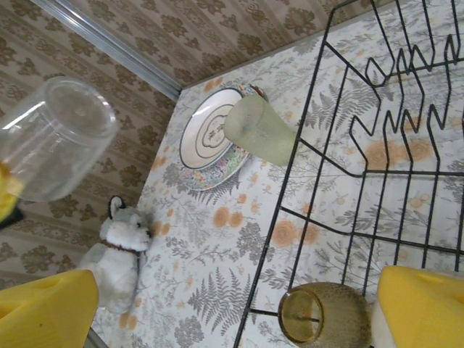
### If this picture were projected onto a translucent screen, which side would the rack at (416,61) be on for someone watching from behind it: left or right?
Left.

### Suppose the planner mirrors the frame horizontally. Which side, left or right, holds the rack at (416,61)?
Left.

